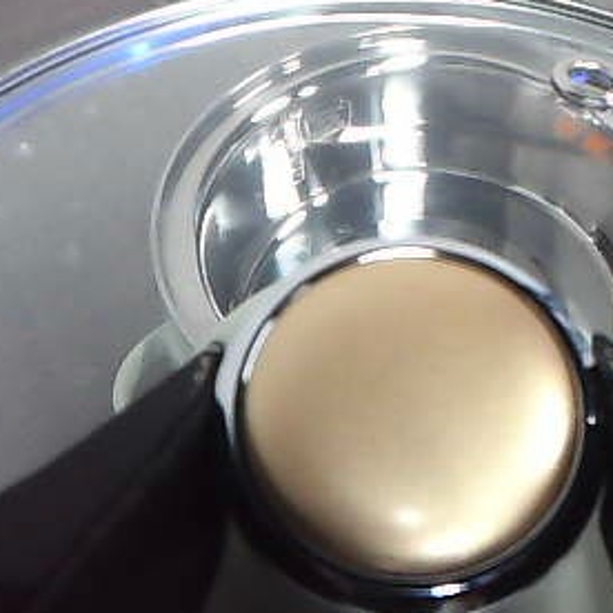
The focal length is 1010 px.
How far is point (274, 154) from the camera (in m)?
0.211
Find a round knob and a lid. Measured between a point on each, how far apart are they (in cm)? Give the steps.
Round knob: at (409, 405), depth ≈ 10.5 cm
Lid: at (558, 149), depth ≈ 21.5 cm
Offset across the image ≈ 4.3 cm
Depth offset = 21.5 - 10.5 = 11.0 cm
Total distance = √(offset across the image² + depth offset²) = √(4.3² + 11.0²) = 11.8 cm
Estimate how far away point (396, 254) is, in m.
0.118
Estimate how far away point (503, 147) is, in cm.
21.7
